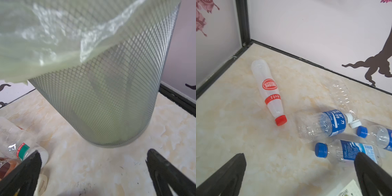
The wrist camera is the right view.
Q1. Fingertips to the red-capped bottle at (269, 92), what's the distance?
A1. 25.2 cm

